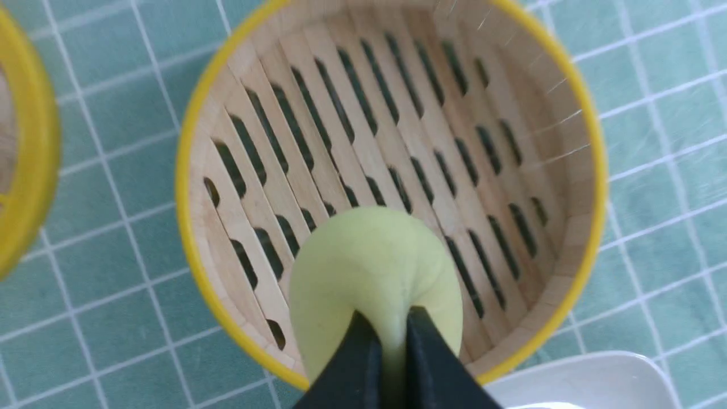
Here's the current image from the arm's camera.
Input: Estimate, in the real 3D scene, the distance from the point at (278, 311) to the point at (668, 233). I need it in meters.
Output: My estimate is 0.253 m.
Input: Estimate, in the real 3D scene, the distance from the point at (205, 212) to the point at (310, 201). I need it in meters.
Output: My estimate is 0.057 m.
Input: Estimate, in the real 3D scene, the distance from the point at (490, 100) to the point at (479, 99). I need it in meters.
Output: My estimate is 0.007 m.
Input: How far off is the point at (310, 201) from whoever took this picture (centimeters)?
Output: It's about 28.3 cm away.
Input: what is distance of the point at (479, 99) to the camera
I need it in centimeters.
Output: 29.8 cm.
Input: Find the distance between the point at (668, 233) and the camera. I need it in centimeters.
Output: I'd say 33.4 cm.
